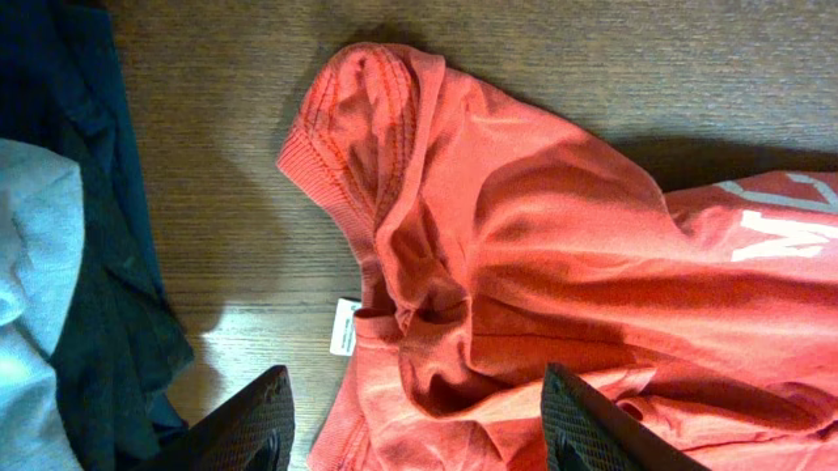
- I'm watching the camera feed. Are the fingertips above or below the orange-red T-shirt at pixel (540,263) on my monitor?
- below
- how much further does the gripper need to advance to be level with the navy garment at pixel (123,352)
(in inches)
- 1.9in
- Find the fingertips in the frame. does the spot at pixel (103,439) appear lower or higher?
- lower
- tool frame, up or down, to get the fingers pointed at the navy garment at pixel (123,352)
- down
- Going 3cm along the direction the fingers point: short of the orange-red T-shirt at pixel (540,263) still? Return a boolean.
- true
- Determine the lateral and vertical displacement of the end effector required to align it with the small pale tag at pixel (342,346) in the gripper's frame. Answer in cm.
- 3.8cm left and 6.8cm down
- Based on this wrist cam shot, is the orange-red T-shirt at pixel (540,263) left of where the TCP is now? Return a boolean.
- false
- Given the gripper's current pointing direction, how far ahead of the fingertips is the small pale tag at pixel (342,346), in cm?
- 9.3cm
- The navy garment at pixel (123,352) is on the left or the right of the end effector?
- left
